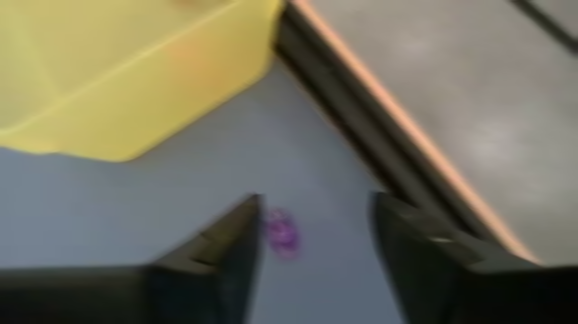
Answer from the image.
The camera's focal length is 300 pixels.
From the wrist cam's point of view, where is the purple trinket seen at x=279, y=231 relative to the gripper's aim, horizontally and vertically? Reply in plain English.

The end effector points straight at the purple trinket seen at x=279, y=231 after shifting 0.014 meters left and 0.028 meters down.

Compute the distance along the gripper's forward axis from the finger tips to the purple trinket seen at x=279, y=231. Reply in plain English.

The fingertips would come level with the purple trinket seen at x=279, y=231 after a forward move of 0.028 meters.

